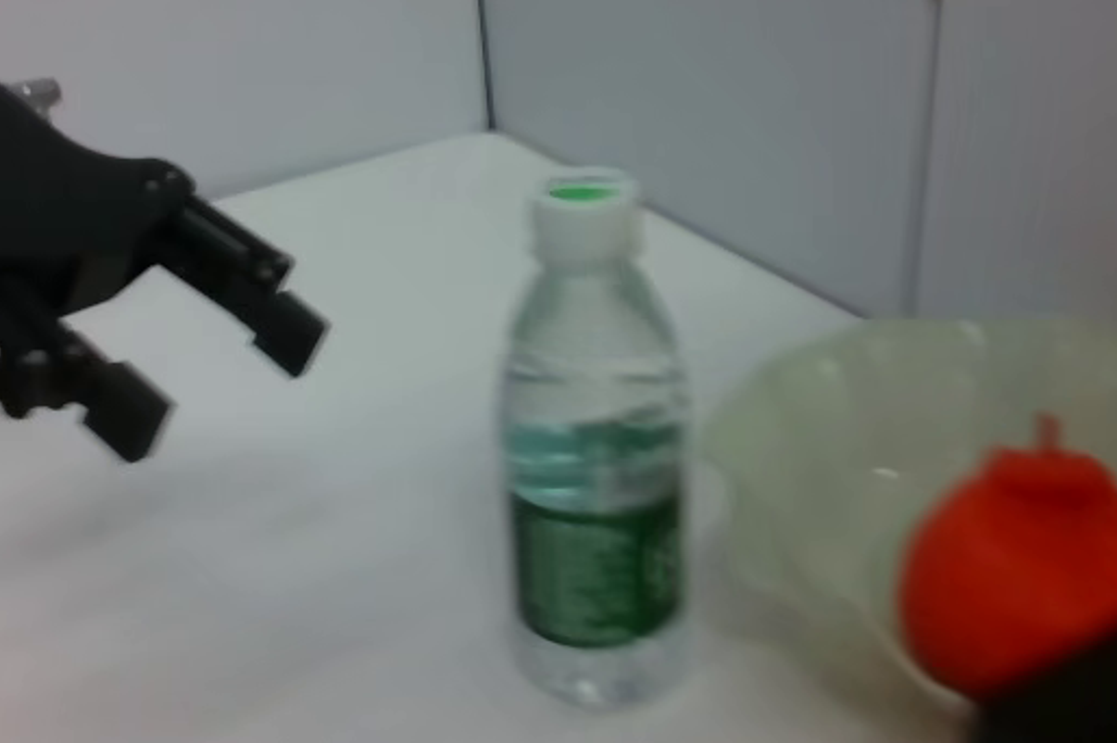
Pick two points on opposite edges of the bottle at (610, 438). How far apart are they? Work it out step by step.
Real size ≈ 5.6 cm
Edges: (503, 438), (685, 438)
Apparent size = 685 - 503 = 182 px
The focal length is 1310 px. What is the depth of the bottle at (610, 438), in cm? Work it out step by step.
Distance = focal length × real size / apparent size = 1310 × 5.6 / 182 = 40.3 cm
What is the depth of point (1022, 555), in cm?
40.6
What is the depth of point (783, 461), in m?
0.497
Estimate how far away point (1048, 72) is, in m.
0.520
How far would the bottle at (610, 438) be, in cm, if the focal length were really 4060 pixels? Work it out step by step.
Distance = focal length × real size / apparent size = 4060 × 5.6 / 182 = 124.9 cm
